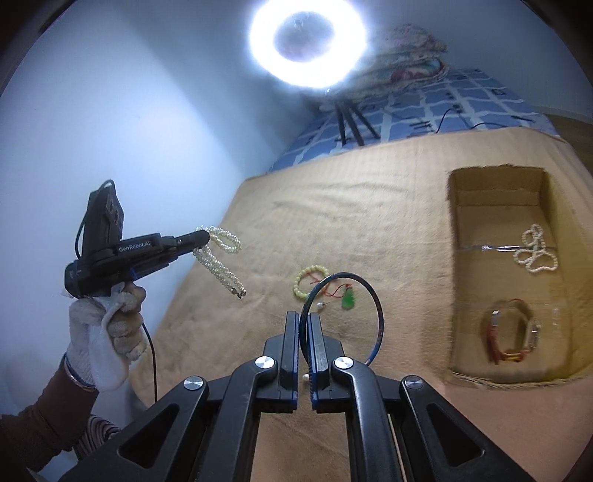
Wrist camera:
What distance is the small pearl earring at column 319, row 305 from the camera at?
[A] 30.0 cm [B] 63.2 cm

A

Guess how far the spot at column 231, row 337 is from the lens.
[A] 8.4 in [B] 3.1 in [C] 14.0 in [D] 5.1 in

C

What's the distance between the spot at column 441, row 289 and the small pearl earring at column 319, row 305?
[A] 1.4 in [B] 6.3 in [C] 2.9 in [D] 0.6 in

B

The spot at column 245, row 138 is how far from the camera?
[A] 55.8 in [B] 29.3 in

B

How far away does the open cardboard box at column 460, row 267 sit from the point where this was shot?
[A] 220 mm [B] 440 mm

A

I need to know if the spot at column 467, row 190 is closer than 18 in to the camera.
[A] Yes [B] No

A

